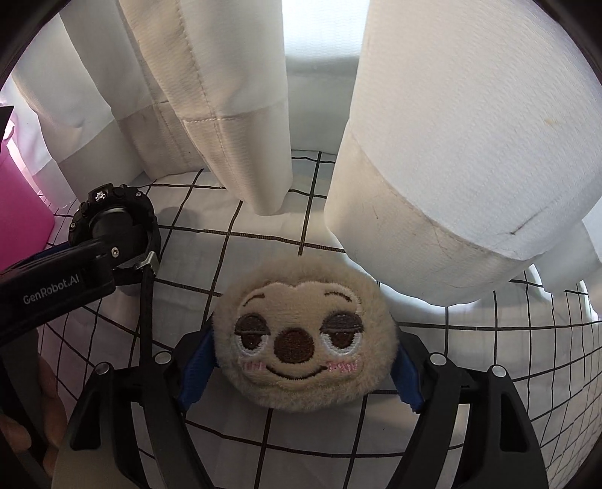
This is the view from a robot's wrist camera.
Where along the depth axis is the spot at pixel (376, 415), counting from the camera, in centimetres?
9.4 centimetres

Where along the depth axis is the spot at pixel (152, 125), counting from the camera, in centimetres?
12.0 centimetres

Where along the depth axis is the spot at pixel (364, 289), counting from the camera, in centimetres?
8.9 centimetres

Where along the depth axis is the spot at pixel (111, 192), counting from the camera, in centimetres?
10.2 centimetres

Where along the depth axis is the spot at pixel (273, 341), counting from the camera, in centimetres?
8.1 centimetres

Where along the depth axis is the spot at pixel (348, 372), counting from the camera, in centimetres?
7.7 centimetres

